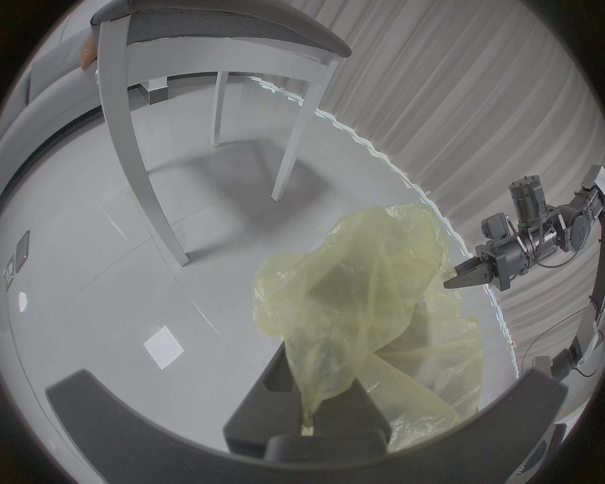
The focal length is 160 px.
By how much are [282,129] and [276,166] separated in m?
0.386

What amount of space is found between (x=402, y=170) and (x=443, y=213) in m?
0.494

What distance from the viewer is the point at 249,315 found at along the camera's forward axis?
33.3cm

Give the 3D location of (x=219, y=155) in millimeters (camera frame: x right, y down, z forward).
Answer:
(-317, -331, 532)

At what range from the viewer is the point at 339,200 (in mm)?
644

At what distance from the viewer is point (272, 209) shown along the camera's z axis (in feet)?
1.627

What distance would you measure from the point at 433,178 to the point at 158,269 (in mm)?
1649

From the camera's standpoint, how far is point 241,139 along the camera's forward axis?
63.0 cm

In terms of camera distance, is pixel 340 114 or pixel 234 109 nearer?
pixel 234 109

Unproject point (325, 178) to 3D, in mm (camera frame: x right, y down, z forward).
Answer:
(101, -284, 689)

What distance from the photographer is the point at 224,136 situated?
60.1 cm

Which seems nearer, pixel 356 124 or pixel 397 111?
pixel 397 111

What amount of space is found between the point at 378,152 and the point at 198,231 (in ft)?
4.514

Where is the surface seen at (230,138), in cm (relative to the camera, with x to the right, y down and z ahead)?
(-32.2, -46.3, 61.1)

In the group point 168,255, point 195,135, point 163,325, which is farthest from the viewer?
point 195,135

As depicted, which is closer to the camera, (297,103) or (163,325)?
(163,325)

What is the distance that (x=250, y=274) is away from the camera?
14.93 inches

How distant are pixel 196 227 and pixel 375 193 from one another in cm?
81.9

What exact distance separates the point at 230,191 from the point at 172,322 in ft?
1.290

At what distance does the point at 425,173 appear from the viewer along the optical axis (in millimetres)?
1013

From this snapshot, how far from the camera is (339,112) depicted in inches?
45.42

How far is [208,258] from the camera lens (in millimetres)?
357

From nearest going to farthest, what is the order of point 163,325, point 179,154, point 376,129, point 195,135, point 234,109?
1. point 163,325
2. point 179,154
3. point 195,135
4. point 234,109
5. point 376,129
